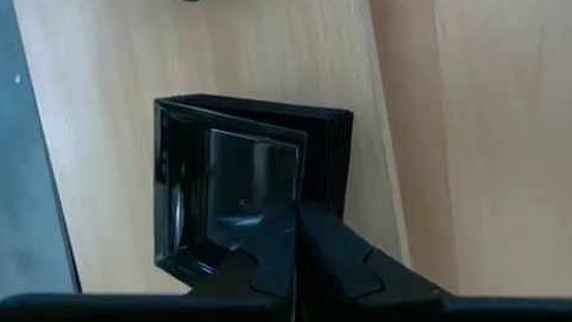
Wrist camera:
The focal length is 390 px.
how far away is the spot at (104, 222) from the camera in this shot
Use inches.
8.5in or so.
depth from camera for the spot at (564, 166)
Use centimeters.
14.8cm.
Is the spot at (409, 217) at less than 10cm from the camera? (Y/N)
N.
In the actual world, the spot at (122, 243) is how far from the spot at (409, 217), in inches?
Roughly 5.9in in a straight line.
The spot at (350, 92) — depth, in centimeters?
It's 14.3cm away.
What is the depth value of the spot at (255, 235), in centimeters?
About 7.9cm from the camera.
